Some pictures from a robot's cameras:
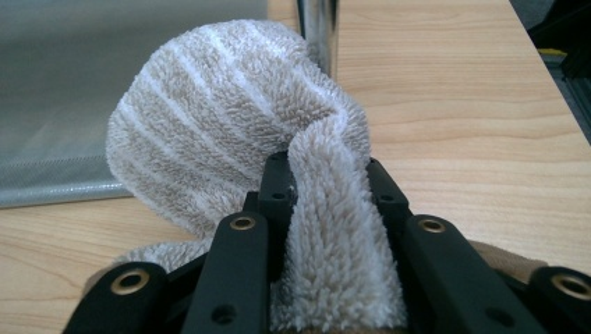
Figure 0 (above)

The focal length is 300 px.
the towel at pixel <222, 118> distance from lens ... 95 millimetres.
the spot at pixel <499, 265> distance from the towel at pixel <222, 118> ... 84 millimetres.
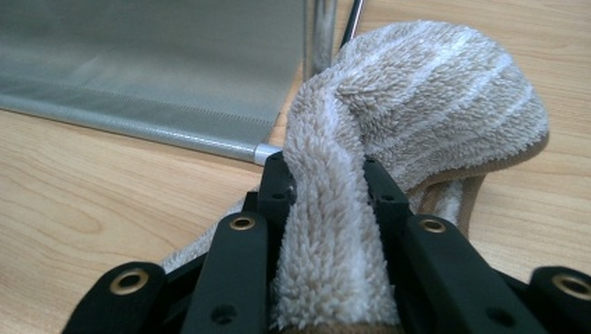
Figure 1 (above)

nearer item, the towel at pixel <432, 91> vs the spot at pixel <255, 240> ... The spot at pixel <255, 240>.
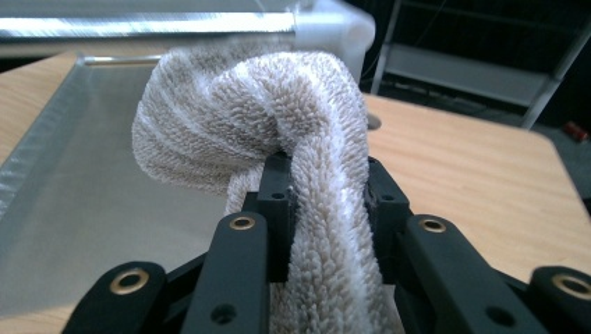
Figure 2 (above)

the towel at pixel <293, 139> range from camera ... 95 millimetres.
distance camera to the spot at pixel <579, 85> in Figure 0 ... 1027 millimetres.
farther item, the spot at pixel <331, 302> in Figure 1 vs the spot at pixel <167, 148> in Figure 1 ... The spot at pixel <167, 148> in Figure 1.
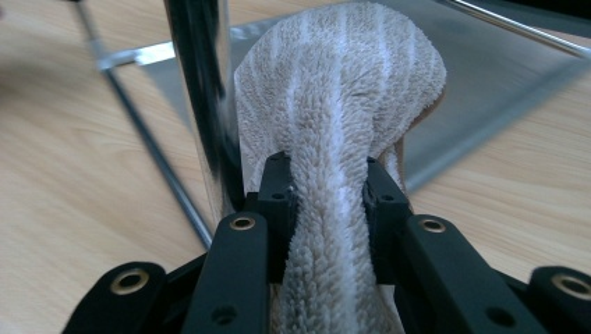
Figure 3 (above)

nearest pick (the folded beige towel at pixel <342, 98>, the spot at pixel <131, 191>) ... The folded beige towel at pixel <342, 98>.
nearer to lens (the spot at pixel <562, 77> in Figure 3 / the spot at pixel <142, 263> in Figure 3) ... The spot at pixel <142, 263> in Figure 3.
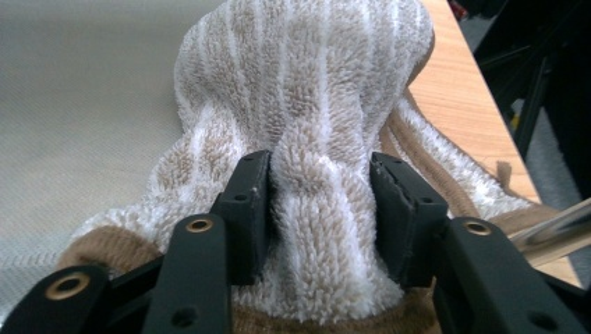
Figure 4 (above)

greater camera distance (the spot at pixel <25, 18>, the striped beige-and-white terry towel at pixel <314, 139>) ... The spot at pixel <25, 18>.
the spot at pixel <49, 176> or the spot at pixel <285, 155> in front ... The spot at pixel <285, 155>.
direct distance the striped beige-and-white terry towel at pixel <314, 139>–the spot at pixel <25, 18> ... 200 millimetres.
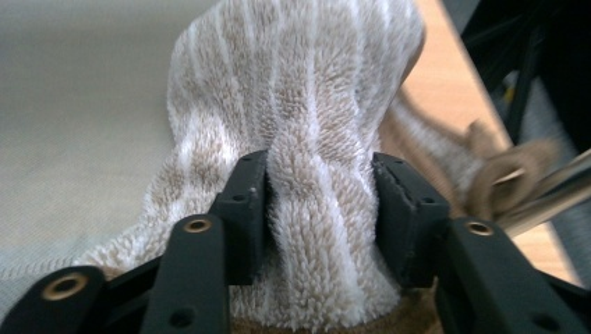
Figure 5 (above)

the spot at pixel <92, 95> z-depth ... 154 millimetres.
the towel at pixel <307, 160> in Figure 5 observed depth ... 87 millimetres.
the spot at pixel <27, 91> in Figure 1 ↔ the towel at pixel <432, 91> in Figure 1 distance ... 246 millimetres.
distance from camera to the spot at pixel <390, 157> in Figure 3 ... 124 millimetres.
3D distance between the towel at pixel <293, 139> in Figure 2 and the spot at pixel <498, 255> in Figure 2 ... 260 millimetres.
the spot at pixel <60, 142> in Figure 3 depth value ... 212 millimetres.
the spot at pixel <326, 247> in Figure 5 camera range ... 78 millimetres.
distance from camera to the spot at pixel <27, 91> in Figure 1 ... 200 millimetres.
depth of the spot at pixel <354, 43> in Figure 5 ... 98 millimetres.
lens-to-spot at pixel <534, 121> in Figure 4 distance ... 1010 millimetres.
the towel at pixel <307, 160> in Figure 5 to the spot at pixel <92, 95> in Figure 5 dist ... 131 millimetres.
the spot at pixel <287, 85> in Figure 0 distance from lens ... 96 millimetres.
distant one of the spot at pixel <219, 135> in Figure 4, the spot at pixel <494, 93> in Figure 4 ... The spot at pixel <494, 93> in Figure 4.
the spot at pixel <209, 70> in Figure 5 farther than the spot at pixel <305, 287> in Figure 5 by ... 36 millimetres.
